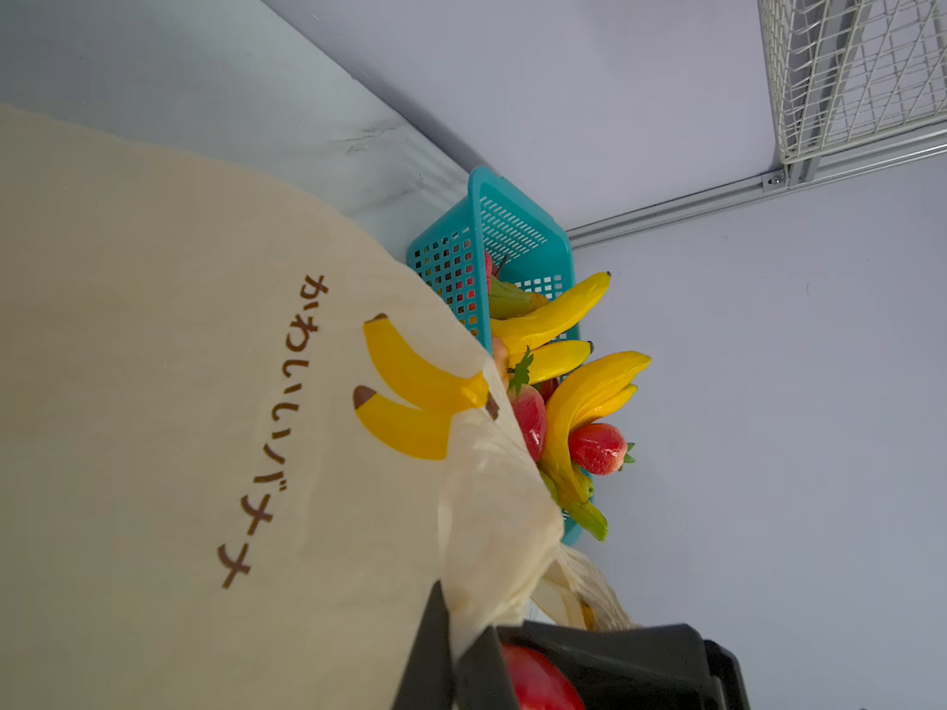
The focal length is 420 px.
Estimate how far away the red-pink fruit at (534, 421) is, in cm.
42.0
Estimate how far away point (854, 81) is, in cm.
45.9
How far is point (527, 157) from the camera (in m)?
0.579
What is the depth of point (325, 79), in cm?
36.5
